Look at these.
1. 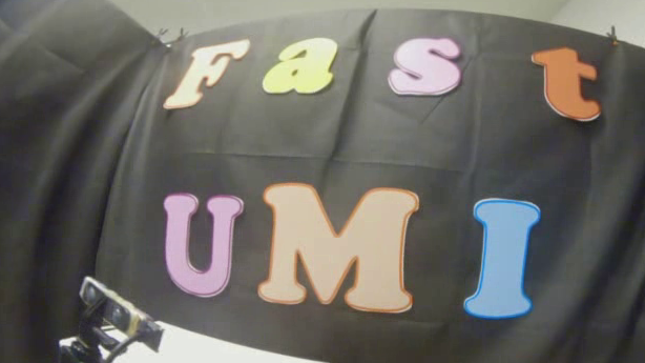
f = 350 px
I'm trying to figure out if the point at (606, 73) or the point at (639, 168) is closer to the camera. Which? The point at (639, 168) is closer.
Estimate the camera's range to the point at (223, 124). Approximately 38.4 in.
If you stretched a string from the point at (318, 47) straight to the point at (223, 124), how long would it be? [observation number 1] About 15.2 in apart.
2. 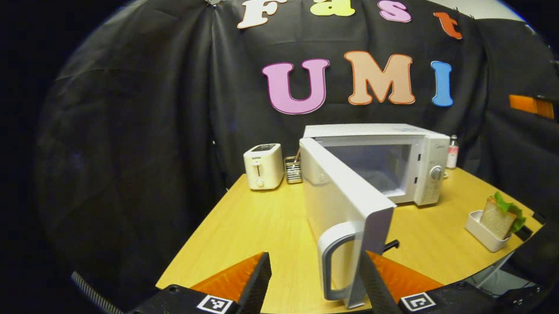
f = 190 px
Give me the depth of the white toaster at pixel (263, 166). It's 27.9 in away.
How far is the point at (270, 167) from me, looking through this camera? The camera is 28.2 in from the point at (270, 167).
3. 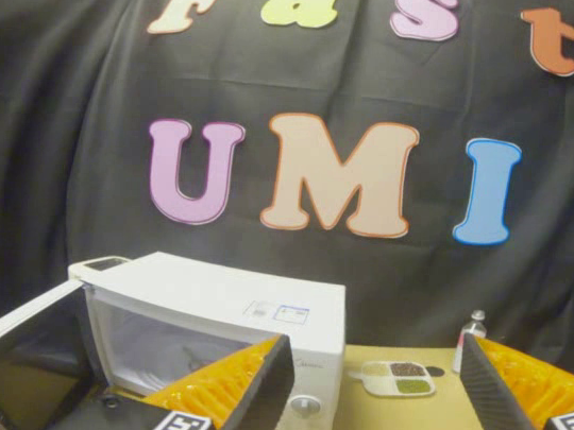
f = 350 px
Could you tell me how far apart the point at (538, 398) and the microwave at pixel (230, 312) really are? About 17.8 in apart.
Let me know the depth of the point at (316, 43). The point at (316, 43) sits about 32.6 in away.
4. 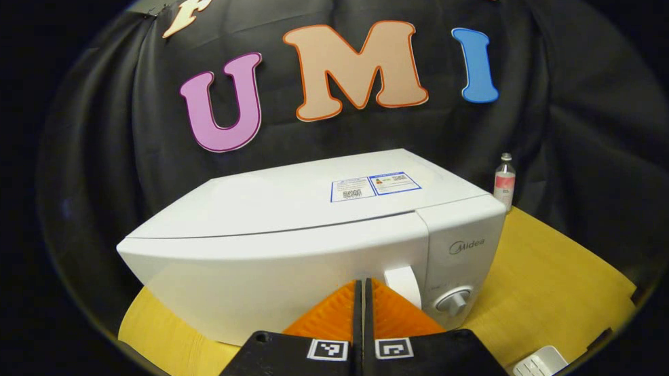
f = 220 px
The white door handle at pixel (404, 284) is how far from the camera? Roughly 4.9 in.
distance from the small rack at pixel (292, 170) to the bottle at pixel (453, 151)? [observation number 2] 30.4 in
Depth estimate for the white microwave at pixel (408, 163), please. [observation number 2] Depth: 17.7 in.
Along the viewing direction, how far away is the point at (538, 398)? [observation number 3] Somewhere near 3.0 in.
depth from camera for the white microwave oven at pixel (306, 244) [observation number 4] 5.2 in, roughly.
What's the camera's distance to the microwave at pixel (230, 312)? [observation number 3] Around 19.2 in.
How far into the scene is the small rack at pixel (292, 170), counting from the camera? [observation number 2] Looks like 30.6 in.
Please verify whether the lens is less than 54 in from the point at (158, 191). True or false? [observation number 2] true
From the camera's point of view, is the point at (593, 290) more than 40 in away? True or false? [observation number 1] false
